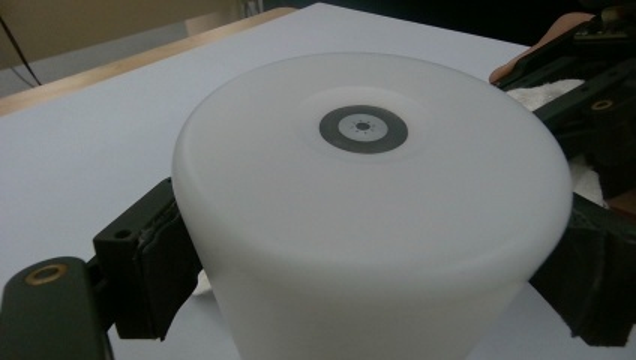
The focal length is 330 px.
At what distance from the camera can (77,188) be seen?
0.760 feet

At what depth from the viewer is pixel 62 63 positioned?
4.657ft

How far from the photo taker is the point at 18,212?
0.703ft

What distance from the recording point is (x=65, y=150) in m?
0.26

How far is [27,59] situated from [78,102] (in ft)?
4.22

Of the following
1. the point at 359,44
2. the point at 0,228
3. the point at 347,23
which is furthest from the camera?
the point at 347,23

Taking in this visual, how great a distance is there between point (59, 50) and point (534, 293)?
1.70m

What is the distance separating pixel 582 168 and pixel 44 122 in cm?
39.5

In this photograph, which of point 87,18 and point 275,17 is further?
point 87,18

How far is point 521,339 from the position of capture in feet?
0.51

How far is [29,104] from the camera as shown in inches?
13.85

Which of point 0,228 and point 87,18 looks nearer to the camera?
point 0,228

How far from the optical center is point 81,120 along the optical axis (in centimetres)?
29.6

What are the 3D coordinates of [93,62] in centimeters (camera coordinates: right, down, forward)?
(-106.8, -56.2, 153.5)

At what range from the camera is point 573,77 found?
0.14 metres

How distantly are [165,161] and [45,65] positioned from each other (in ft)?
5.04

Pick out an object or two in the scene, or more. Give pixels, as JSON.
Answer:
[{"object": "container", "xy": [366, 218]}, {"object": "small grey ring", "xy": [363, 129]}]

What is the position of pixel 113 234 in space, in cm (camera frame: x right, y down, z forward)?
(-4.3, 1.1, 6.8)
